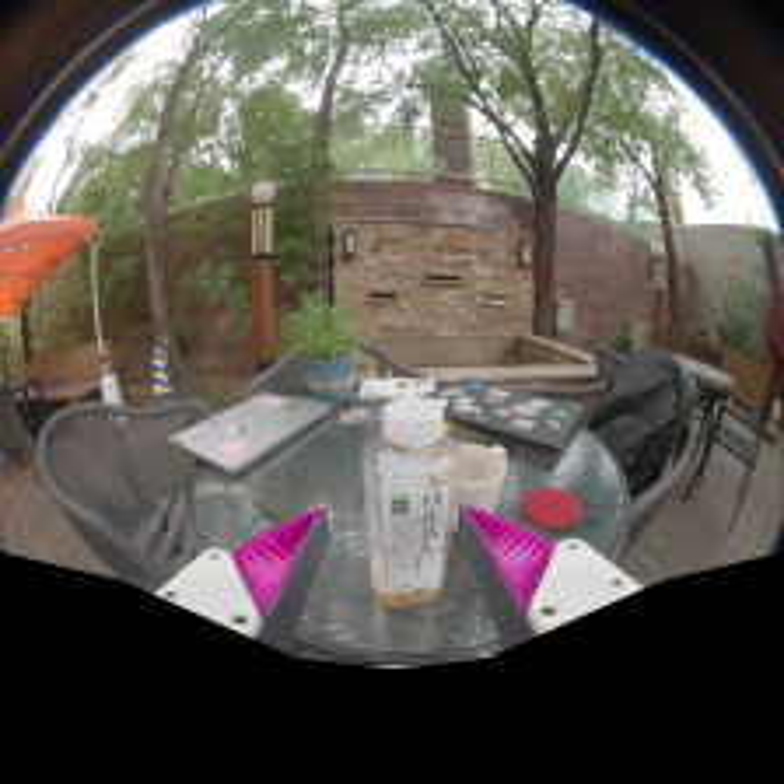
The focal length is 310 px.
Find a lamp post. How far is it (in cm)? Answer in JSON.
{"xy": [264, 285], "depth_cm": 226.6}
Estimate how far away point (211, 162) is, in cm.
195.4
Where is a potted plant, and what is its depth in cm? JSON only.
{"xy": [323, 337], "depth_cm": 68.7}
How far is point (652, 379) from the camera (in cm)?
54.9
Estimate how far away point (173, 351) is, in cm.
248.6
